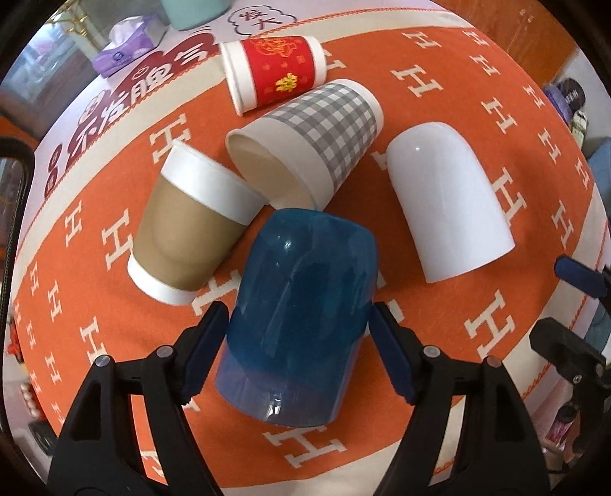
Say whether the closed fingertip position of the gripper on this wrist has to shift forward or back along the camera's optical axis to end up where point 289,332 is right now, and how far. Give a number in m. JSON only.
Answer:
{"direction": "back", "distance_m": 0.034}

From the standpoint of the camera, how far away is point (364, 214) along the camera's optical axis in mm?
164

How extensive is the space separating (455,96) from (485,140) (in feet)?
0.204

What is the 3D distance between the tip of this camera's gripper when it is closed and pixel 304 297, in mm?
33

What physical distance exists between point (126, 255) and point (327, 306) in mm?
191

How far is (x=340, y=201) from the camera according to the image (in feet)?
0.550

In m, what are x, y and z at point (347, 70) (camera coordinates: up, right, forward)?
(0.181, 0.051, 0.197)

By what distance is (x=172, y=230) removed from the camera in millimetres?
111

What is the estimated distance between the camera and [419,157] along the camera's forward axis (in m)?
0.119

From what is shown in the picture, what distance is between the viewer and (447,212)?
109 millimetres

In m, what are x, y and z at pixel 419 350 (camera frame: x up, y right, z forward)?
(-0.043, 0.046, 0.075)

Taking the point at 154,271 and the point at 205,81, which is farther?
the point at 205,81

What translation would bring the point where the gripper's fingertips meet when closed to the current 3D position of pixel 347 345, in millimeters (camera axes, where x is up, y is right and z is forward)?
(-16, 23, -27)

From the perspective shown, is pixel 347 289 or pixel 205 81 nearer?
pixel 347 289

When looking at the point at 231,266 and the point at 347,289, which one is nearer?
the point at 347,289

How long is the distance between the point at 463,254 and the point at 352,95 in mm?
113

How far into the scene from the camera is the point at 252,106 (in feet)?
0.544

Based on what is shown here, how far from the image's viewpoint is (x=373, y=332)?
10.7 centimetres

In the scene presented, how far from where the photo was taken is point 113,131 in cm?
21.7

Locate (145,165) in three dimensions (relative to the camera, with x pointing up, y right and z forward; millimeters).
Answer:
(78, -159, 195)

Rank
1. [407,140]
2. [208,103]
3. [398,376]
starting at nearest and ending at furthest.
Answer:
1. [398,376]
2. [407,140]
3. [208,103]

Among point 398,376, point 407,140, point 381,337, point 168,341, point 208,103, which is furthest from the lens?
point 208,103

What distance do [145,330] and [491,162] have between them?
356mm

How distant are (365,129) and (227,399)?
0.555 ft

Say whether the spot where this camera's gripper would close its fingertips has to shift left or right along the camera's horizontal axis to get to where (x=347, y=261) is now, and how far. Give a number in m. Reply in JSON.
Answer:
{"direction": "right", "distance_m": 0.022}

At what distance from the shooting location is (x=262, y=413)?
87 mm

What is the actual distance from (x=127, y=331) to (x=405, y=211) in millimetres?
249
